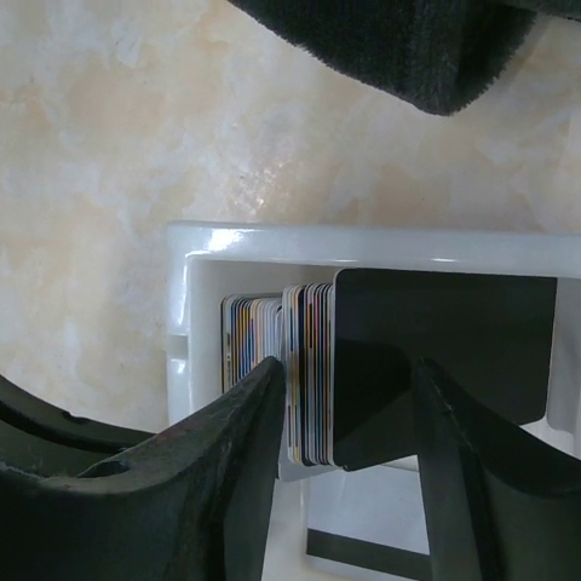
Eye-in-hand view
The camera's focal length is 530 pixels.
Q: Compared with the jaws, is the dark VIP card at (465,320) on the left or the right?
A: right
Q: In the approach direction, what's the distance between the fingertips and the dark VIP card (millimeters)?
A: 16
